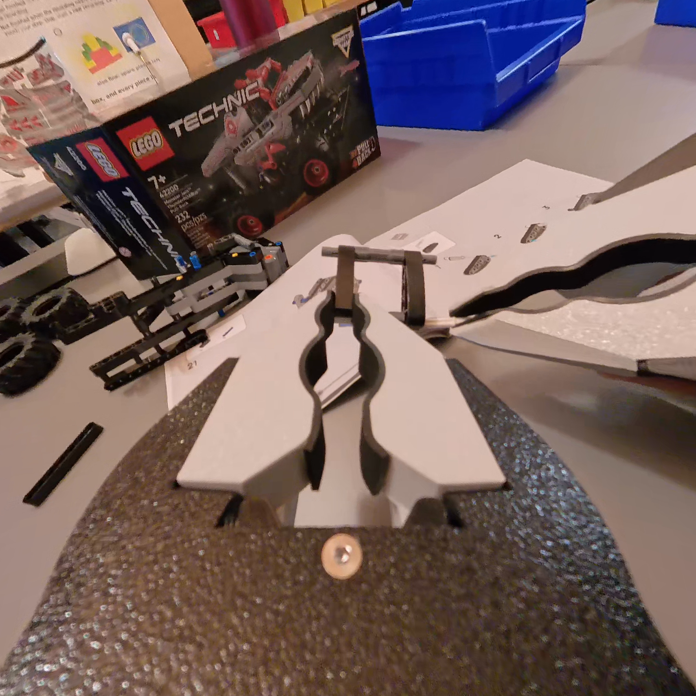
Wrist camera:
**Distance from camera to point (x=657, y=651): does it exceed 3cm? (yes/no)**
yes

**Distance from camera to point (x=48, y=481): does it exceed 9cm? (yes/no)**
yes

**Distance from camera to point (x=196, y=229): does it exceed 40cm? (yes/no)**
no

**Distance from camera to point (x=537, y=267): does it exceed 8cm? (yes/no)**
yes

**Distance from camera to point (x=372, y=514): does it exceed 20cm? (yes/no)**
no

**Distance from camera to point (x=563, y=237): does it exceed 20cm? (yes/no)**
no

